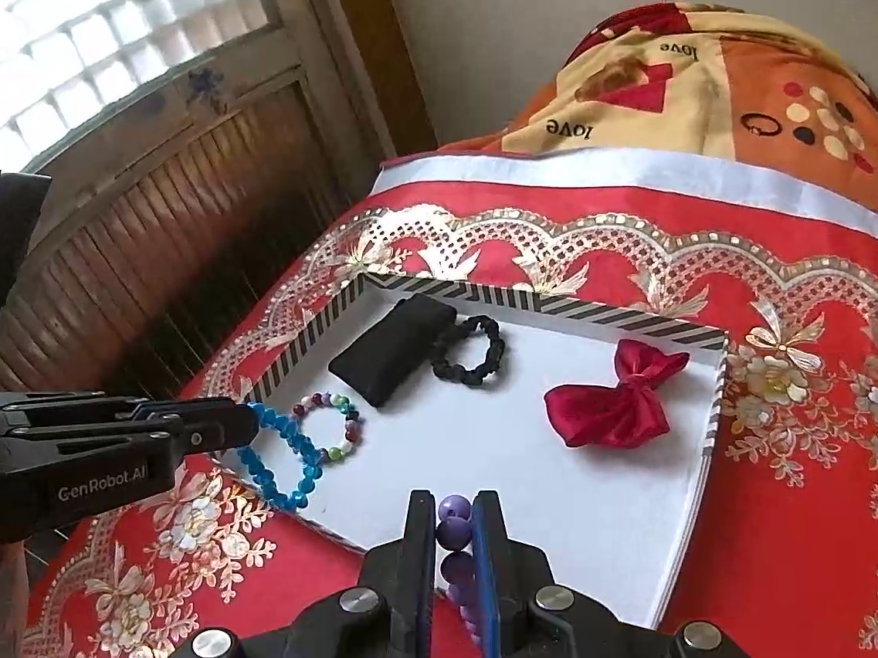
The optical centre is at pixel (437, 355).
Query: What is the position of the red bow in m, measured from the camera along the axes x right, y down, z forward?
Result: 0.113, 0.018, 0.280
Query: Locate the black scrunchie in 3D relative to the camera. Output x, y, z in m, where the axes are x right, y down, z forward.
Result: 0.008, -0.010, 0.361
